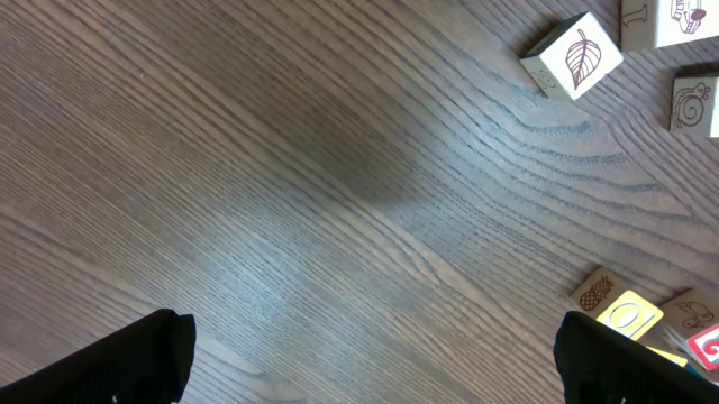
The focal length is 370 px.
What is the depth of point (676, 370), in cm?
6.4
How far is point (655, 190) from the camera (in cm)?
22.5
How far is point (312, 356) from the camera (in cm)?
27.7
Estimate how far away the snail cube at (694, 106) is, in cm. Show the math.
Actual span ≈ 2.9 cm
Edge pixels: (694, 77), (694, 134)
Apparent span = 134 - 77 = 57 px
Distance from the camera = focal length * actual span / apparent span = 370 * 2.9 / 57 = 18.8 cm
